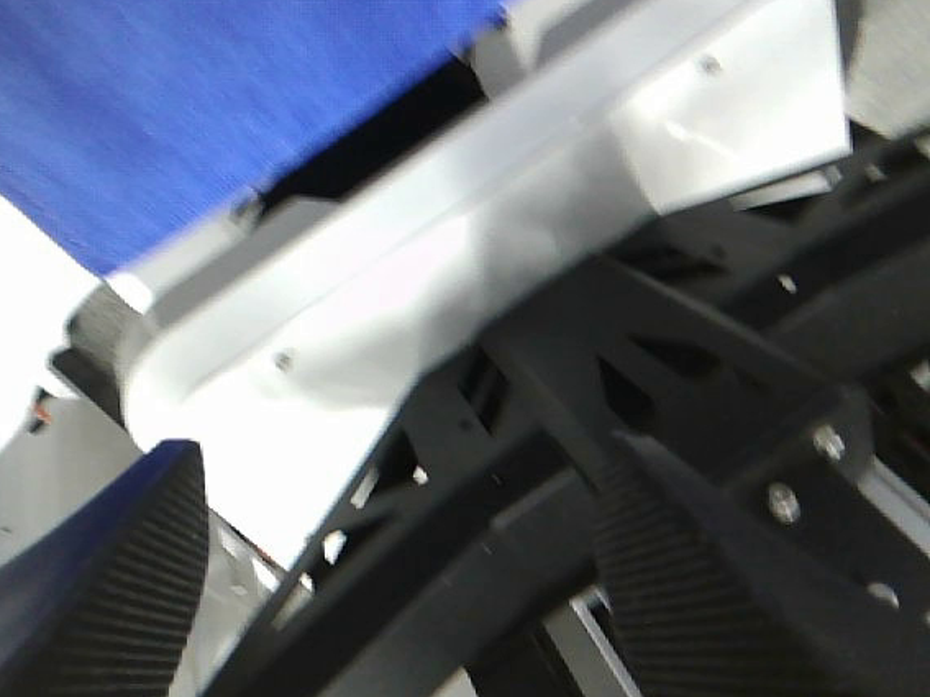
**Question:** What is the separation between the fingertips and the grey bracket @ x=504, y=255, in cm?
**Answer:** About 36.4 cm straight-line.

